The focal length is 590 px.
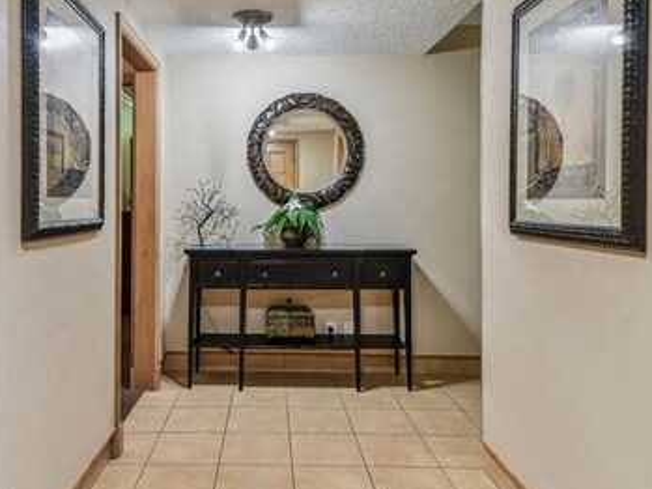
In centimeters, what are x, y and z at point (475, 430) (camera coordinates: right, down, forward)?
(74, 93, 326)

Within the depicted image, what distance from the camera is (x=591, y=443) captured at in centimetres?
188

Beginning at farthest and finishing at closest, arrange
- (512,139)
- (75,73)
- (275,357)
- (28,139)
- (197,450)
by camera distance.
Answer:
1. (275,357)
2. (197,450)
3. (512,139)
4. (75,73)
5. (28,139)

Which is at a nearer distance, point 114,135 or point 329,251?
point 114,135

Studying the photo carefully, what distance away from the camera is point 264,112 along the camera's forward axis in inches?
158

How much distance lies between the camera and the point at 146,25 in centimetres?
315

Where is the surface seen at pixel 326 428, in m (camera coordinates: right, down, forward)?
(-0.02, 0.93, 3.19)

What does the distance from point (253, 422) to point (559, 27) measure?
2362 millimetres

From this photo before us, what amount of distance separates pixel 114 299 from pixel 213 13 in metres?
1.57

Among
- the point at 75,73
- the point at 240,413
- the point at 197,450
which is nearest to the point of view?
the point at 75,73

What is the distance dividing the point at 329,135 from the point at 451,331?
1583 millimetres

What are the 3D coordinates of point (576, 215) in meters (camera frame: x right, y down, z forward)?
(0.73, -0.09, 1.86)

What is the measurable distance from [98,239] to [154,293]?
4.42 feet

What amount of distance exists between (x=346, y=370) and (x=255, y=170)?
1.50 metres

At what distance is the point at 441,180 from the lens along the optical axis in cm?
419

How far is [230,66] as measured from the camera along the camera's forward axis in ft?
13.0

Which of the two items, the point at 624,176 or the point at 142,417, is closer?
the point at 624,176

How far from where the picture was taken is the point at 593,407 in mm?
1861

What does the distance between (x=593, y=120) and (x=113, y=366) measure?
2.14 meters

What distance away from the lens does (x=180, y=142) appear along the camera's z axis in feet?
13.1

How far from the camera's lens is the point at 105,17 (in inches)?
93.5

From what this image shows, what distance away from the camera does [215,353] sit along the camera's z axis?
414cm
